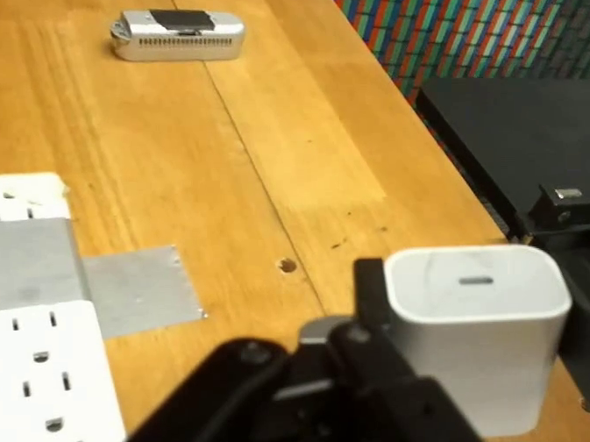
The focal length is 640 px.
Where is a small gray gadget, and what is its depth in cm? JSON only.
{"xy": [154, 36], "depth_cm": 41.1}
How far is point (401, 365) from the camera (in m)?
0.116
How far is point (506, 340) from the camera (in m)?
0.149
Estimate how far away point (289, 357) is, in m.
0.122
